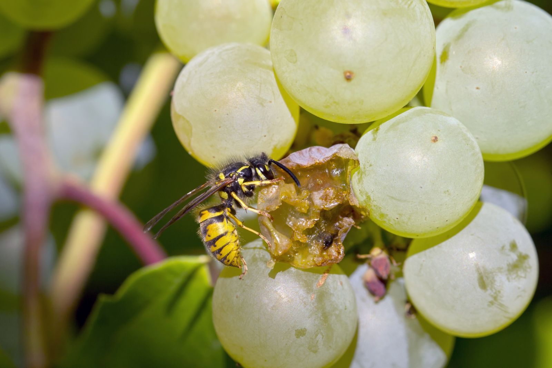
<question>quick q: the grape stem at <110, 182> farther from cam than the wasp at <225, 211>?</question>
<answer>yes</answer>
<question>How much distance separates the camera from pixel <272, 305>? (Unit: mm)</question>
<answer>75 mm</answer>
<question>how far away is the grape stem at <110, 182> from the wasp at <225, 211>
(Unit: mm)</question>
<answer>29 mm</answer>
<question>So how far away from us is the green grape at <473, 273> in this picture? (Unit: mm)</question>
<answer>77 mm</answer>
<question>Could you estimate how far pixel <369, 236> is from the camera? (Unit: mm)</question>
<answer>82 mm</answer>
